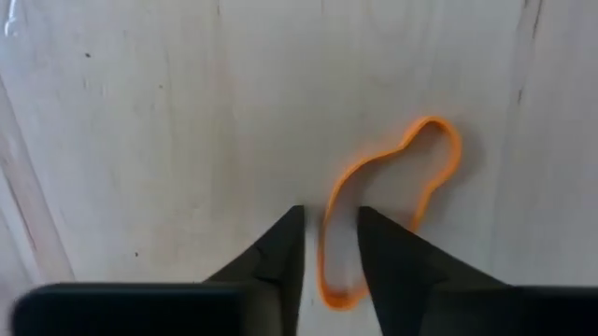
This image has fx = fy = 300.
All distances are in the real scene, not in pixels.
need distance the spot at (284, 49) to the spot at (541, 82) -> approx. 74 millimetres
need distance the spot at (160, 217) to the spot at (141, 37) -> approx. 60 millimetres
need distance the spot at (61, 125) to the spot at (450, 260) -> approx. 122 millimetres
Is the spot at (450, 260) at a shallower depth than the spot at (160, 217)? -> yes
what is distance of the spot at (417, 282) to the camera -> approx. 60 millimetres
Give the depth of the spot at (141, 37) relative to the camera. -> approx. 89 millimetres
How far into the scene is the spot at (284, 49), counting from the camera? -> approx. 87 millimetres
How far from the camera would you say the spot at (61, 125) is? -> approx. 99 millimetres
